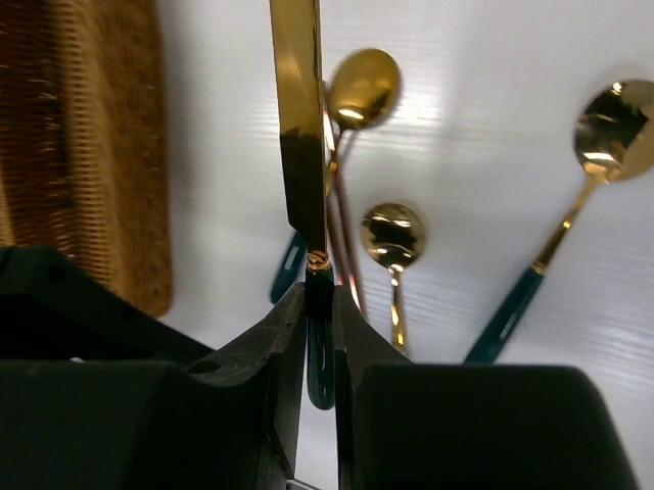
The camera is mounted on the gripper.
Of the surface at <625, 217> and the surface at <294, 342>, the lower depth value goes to the surface at <294, 342>.
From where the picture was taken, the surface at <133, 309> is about 16.3 centimeters away.
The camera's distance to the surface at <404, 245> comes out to 23.9 centimeters.
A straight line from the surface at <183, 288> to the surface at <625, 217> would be 31.8 centimeters long.
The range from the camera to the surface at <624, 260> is 20.8 centimeters.
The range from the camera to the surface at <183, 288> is 34.5 centimeters.
